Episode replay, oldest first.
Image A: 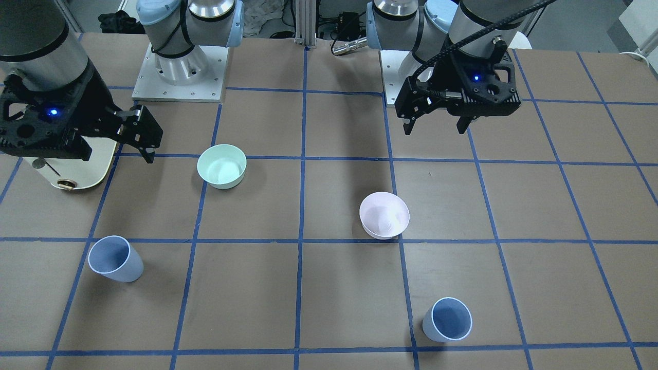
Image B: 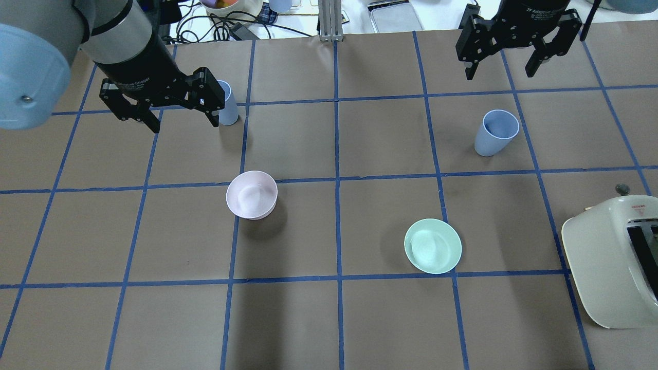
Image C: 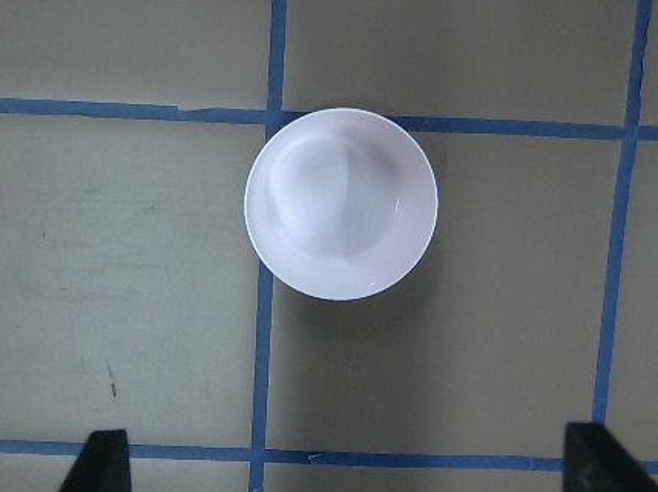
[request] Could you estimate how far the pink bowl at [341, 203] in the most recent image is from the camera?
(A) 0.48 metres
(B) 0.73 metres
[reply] (A) 0.48 metres
